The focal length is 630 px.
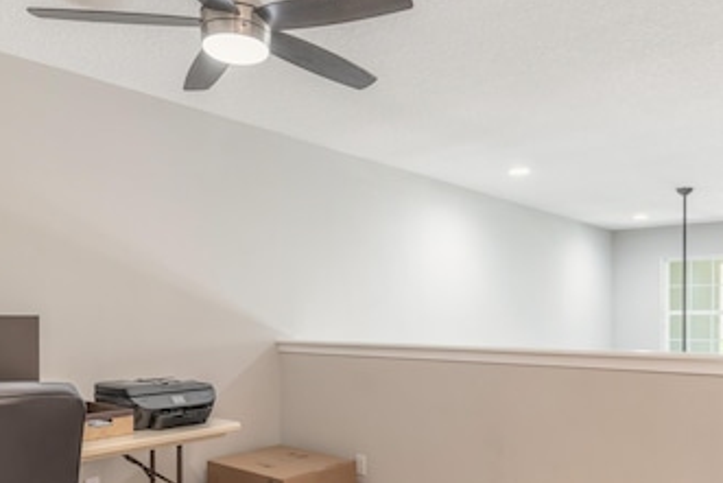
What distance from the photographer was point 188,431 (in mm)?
2801

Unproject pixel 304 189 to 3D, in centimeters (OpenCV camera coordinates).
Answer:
(-37, -33, 434)

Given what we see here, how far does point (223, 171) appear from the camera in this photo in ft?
12.7

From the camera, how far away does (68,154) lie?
10.6ft

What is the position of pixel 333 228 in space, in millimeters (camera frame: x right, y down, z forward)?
(-192, -74, 4516)

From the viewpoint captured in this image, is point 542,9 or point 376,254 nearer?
point 542,9

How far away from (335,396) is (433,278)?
190 cm

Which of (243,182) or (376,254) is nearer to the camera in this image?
(243,182)

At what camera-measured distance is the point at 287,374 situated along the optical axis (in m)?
4.00

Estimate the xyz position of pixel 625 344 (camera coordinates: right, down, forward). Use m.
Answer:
(3.42, 1.34, 7.88)

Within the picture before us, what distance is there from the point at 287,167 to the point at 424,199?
149cm

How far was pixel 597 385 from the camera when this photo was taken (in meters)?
2.72

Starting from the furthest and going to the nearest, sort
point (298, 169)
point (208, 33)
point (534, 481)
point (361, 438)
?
point (298, 169)
point (361, 438)
point (534, 481)
point (208, 33)

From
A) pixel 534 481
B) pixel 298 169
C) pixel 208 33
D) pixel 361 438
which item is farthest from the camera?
pixel 298 169

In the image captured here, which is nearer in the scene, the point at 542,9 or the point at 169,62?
the point at 542,9

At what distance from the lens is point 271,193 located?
4121 millimetres

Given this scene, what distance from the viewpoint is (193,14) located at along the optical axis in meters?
2.67

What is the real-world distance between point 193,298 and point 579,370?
2.14m

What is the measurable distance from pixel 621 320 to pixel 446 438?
18.3 ft

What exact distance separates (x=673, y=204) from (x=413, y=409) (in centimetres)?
425

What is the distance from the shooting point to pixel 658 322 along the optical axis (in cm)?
766

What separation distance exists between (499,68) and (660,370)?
1.57 m

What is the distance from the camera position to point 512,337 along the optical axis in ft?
20.5
